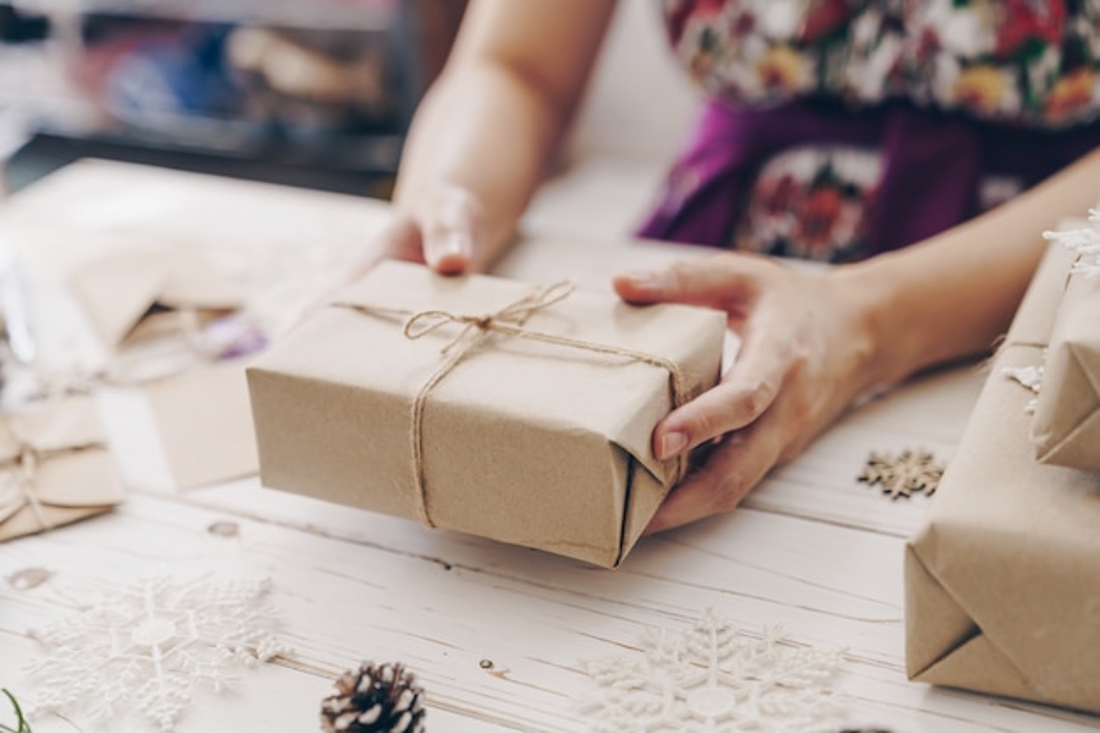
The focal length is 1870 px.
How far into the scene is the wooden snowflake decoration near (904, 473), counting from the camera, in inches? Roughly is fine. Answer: ~37 in
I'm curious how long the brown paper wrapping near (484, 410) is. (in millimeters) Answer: ~212 mm
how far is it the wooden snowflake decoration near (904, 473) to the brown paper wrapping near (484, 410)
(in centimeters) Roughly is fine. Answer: ~23 cm
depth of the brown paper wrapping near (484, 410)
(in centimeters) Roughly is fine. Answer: ~85 cm
